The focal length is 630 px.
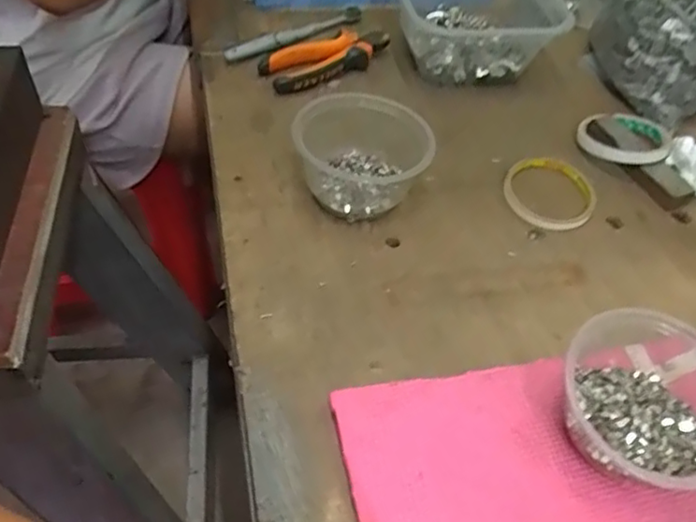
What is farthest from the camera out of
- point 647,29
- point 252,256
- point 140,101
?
point 140,101

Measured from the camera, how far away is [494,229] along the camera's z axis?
1.799 ft

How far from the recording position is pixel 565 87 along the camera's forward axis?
0.70 metres

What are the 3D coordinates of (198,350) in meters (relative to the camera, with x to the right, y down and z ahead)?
(-0.244, 0.146, 1.034)

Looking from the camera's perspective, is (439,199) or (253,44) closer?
(439,199)

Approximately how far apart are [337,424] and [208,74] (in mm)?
406

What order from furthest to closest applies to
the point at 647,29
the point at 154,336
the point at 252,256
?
the point at 154,336 → the point at 647,29 → the point at 252,256

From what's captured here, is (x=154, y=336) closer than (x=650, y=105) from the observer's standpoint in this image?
No

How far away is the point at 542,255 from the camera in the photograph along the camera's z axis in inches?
21.09

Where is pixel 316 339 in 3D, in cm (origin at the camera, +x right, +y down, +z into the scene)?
(-2.3, 5.6, 45.7)

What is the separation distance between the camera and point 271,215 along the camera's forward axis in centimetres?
53.4

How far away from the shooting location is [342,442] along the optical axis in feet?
1.32

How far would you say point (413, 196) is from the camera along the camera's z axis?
555 millimetres

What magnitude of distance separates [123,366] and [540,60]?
88.8 cm

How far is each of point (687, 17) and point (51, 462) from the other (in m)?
0.74

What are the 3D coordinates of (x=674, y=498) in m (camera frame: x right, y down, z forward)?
(0.206, 0.149, 0.398)

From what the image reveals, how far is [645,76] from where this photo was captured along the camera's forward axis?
25.62 inches

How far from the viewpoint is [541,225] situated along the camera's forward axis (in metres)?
0.56

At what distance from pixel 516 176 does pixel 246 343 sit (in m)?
0.30

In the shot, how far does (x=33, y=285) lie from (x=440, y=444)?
0.36 meters

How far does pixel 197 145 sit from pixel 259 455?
74.1 centimetres

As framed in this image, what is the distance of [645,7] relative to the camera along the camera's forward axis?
631 millimetres
